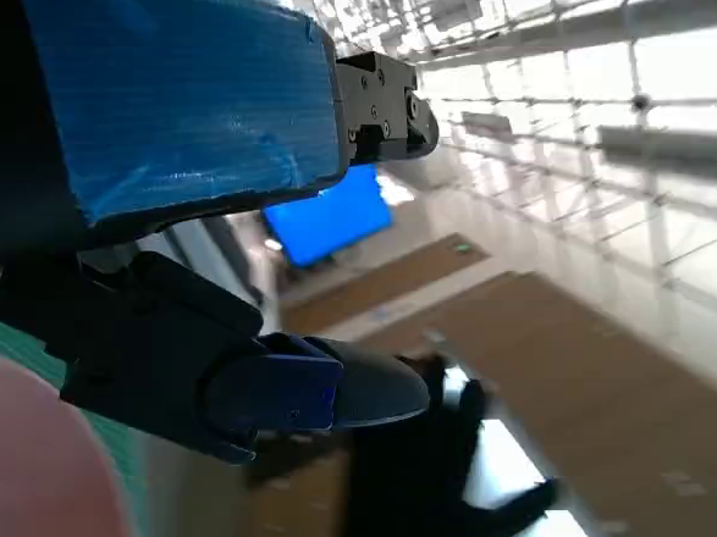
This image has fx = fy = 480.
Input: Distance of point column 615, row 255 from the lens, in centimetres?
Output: Depth: 343.0 cm.
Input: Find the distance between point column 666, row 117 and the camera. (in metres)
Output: About 2.647 m from the camera.
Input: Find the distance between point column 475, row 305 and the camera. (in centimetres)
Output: It's 342.0 cm away.
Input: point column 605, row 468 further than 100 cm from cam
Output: Yes.
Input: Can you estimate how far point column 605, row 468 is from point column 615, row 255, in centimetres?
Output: They're about 179.9 cm apart.
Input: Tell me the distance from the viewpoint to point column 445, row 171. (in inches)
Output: Approximately 200.0 in.
